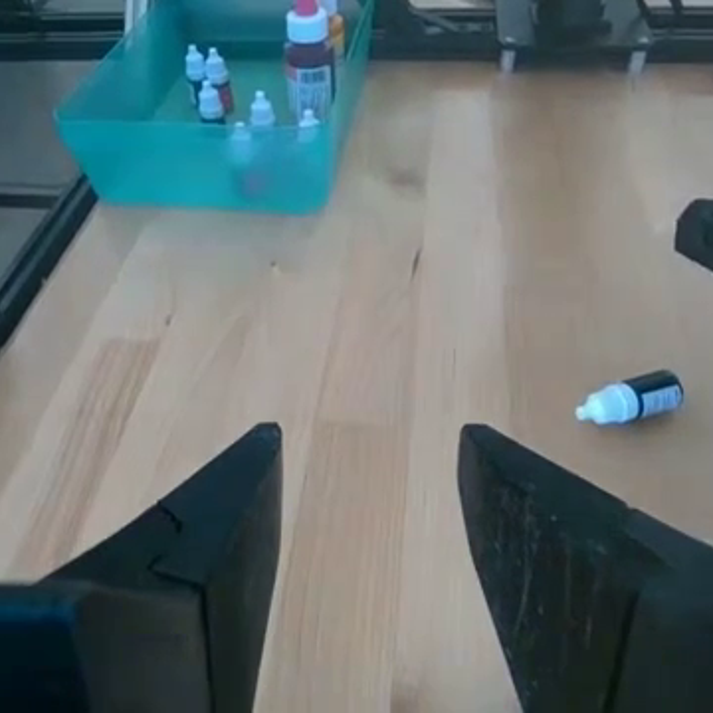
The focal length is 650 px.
With a left-right mirroring error, which side of the gripper would the white cap seen at (262, 109) show up on in the camera image, left or right?

right

Suppose the tiny whitish food coloring bottle seen at (640, 397) stays put and the white cap seen at (262, 109) gets nudged toward it. Seen from the camera, does the white cap seen at (262, 109) slide left or right?

right

Counting pixel rows from the top of the image, which of the tiny whitish food coloring bottle seen at (640, 397) or the white cap seen at (262, 109) has the higher row index?

the tiny whitish food coloring bottle

Which side of the image centre has room free of the translucent green tray seen at (157, 161), right or left?

right

A graduated filter darkens the photo progressively toward its top edge. Which of the white cap seen at (262, 109) or the tiny whitish food coloring bottle seen at (640, 397) gets darkened more?

the white cap

If the image were rotated by four quarter turns, would the translucent green tray seen at (157, 161) sit on the left or right?

left

